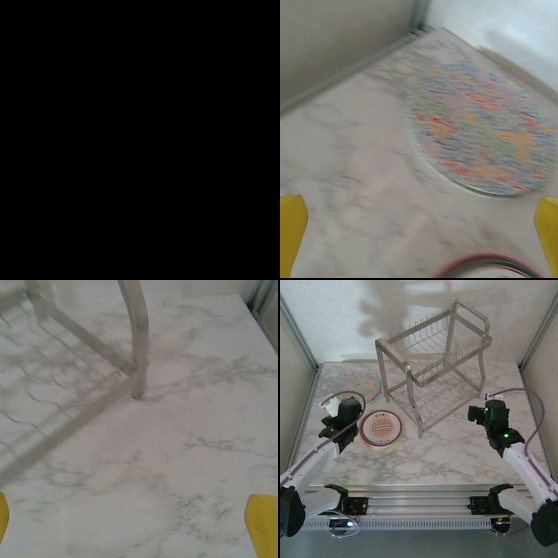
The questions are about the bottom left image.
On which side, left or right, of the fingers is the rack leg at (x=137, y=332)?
Right
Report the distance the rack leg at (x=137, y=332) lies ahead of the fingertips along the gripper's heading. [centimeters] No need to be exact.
About 21 cm
